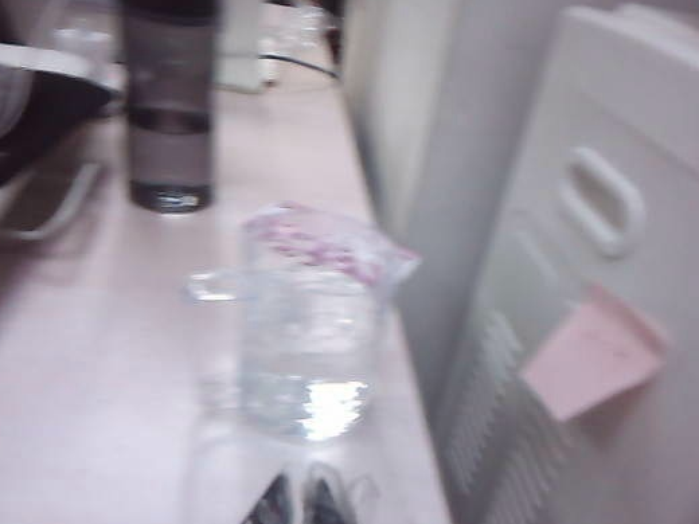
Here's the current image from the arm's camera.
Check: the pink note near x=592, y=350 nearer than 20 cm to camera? No.
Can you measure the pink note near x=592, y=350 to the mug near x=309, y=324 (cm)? Approximately 17.4 cm.
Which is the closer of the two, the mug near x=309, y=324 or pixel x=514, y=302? The mug near x=309, y=324.
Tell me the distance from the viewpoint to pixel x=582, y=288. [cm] Approximately 38.3 cm.
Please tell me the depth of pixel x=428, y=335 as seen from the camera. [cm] Approximately 61.3 cm.
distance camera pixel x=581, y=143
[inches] Approximately 15.3 in.
